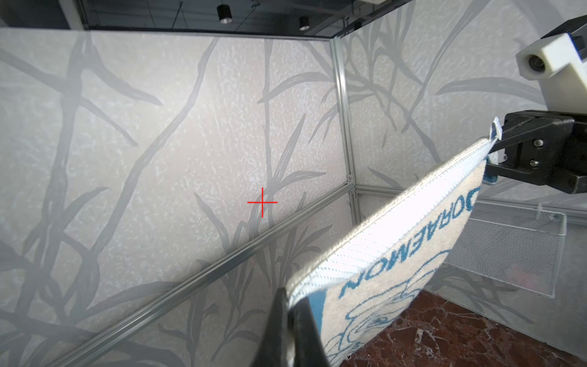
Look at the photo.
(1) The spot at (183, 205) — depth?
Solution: 531 millimetres
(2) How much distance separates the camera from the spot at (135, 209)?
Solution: 467 millimetres
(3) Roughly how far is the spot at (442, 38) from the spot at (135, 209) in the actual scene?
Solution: 907 millimetres
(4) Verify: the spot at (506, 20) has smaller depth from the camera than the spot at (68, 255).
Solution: No
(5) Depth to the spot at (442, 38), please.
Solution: 586 millimetres
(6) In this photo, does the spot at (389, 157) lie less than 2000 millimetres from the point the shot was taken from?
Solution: Yes
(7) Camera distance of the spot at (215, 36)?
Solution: 533 millimetres
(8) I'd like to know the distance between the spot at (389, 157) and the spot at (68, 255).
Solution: 944 millimetres
